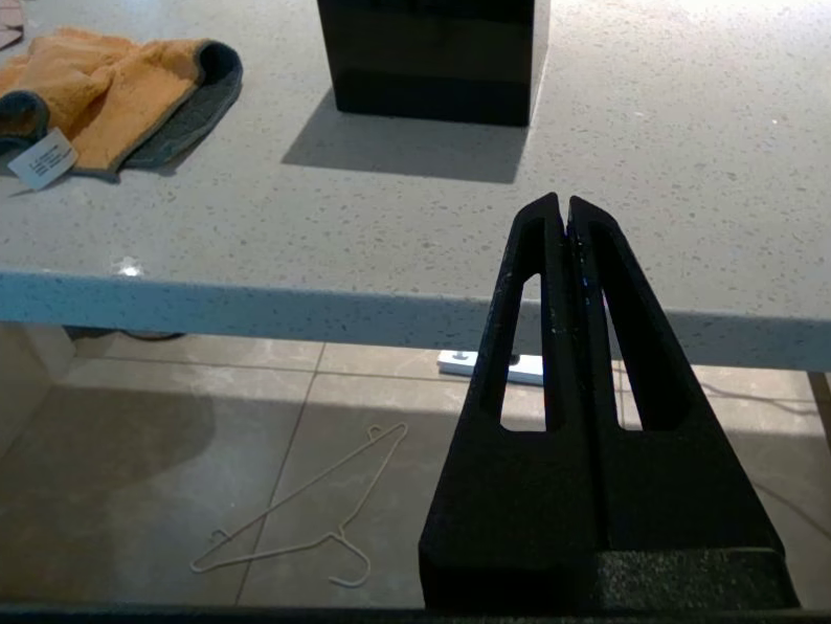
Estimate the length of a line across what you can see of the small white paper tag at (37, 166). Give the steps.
Physical size ≈ 3.0 cm
Opposite edges: (20, 180), (69, 143)
Size in the image = sqrt((69 - 20)^2 + (180 - 143)^2) = 61 px
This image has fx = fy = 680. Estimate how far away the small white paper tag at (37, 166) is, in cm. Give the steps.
Depth = focal length * physical size / size in the image = 680 * 3.0 / 61 = 33.4 cm
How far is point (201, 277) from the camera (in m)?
0.316
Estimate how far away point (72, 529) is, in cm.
119.9
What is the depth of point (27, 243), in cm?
32.3
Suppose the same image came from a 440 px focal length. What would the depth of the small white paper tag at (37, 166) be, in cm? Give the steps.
Depth = focal length * physical size / size in the image = 440 * 3.0 / 61 = 21.6 cm
